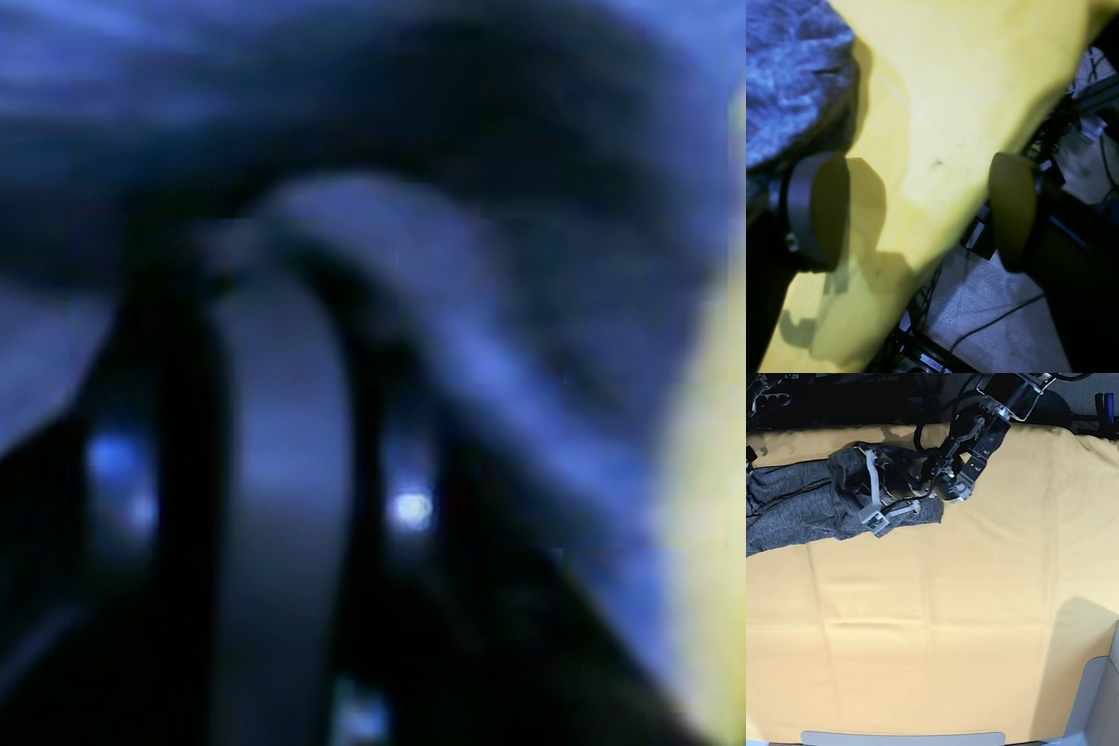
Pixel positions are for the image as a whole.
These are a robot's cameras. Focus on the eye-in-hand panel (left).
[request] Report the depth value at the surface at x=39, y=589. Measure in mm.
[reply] 87
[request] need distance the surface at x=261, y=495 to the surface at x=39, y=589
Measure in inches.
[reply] 0.7
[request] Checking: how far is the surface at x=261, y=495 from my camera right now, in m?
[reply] 0.095
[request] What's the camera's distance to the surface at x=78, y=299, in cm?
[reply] 13.2
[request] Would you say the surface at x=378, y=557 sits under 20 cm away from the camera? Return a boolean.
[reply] true
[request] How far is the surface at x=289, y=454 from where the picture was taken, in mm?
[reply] 96
